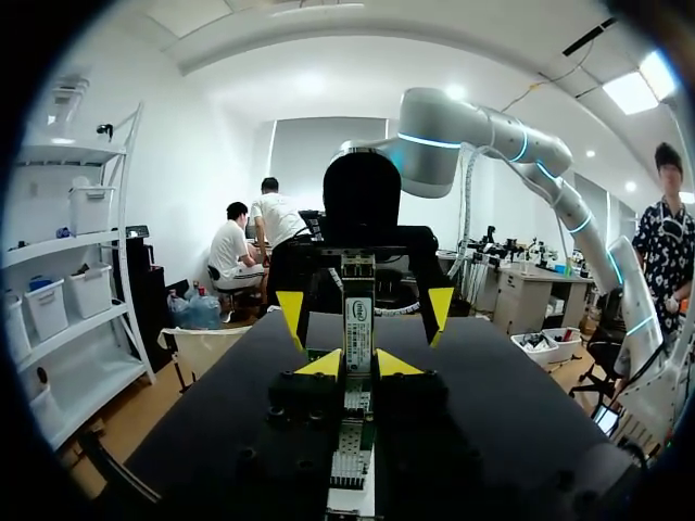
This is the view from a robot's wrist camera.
what depth is the spot at pixel x=425, y=359 at
(in inches) Number only. 17.2
Of the two, the spot at pixel x=180, y=313 and the spot at pixel x=200, y=220, which one is farther back? spot at pixel x=200, y=220
What's the depth to the spot at pixel x=414, y=330 in inches? Number only. 22.7
Find the distance between the spot at pixel x=408, y=116 and the camera. (in inches) Number only. 10.6
Which is further into the scene, the spot at pixel x=171, y=240 or the spot at pixel x=355, y=453? spot at pixel x=171, y=240
